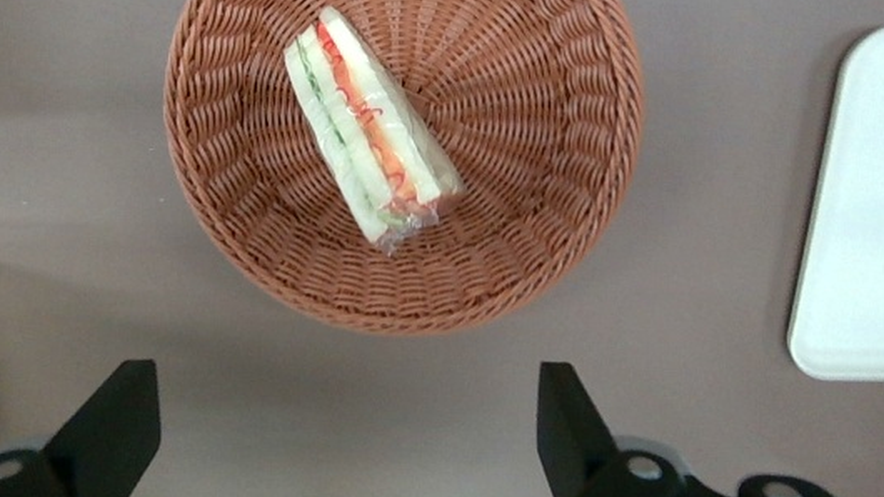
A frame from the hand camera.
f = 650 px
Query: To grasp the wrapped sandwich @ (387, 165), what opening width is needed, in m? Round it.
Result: 0.06 meters
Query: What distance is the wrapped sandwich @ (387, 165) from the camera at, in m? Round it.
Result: 0.34 meters
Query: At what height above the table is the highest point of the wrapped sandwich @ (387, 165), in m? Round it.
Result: 0.13 meters
